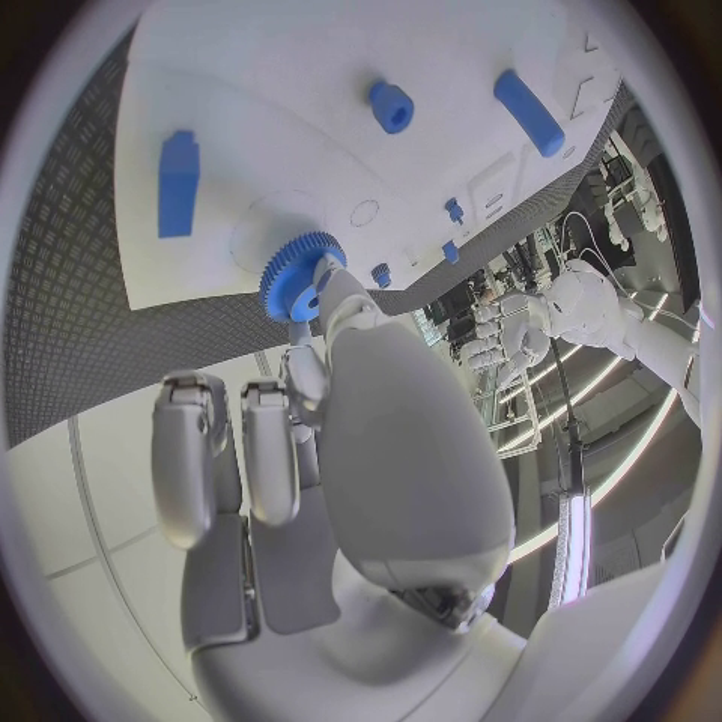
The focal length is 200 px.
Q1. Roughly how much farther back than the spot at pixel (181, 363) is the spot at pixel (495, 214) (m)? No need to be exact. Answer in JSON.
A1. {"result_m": 0.04}

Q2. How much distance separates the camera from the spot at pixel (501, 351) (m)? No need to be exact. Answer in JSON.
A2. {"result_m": 0.26}

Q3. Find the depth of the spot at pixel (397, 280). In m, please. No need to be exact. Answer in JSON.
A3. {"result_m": 0.31}

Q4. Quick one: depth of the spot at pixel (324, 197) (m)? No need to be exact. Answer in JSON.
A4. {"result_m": 0.11}

